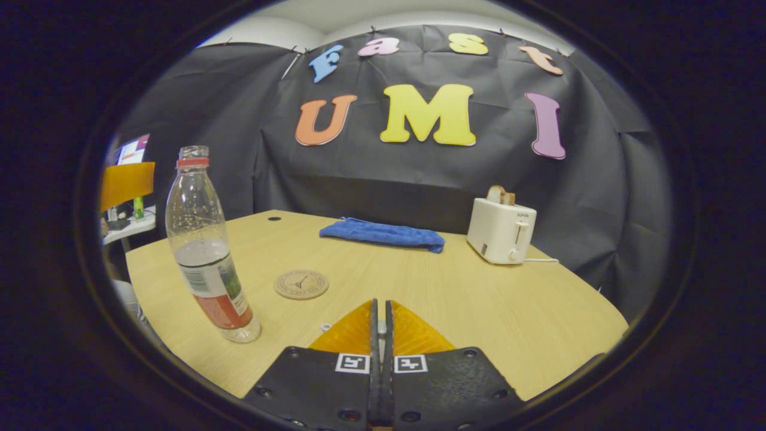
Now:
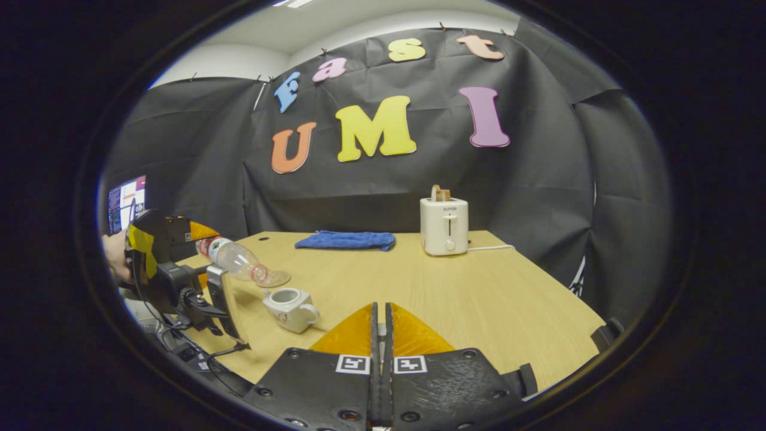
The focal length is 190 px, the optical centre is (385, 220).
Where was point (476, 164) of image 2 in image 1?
[532, 172]
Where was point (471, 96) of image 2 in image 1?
[536, 102]
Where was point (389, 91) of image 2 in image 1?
[449, 79]
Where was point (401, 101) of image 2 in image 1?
[464, 90]
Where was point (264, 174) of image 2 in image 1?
[284, 144]
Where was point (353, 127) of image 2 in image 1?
[404, 106]
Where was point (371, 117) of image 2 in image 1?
[427, 100]
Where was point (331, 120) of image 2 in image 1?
[377, 96]
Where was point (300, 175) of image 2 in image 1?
[329, 149]
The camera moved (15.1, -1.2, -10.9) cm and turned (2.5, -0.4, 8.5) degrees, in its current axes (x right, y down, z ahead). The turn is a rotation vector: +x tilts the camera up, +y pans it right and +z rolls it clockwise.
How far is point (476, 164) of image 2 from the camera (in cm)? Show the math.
In image 1: (532, 172)
Lens distortion: too large to triangulate
Depth ≈ 60.7 cm
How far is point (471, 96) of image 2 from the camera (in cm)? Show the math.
In image 1: (536, 102)
Lens distortion: too large to triangulate
Depth ≈ 51.8 cm
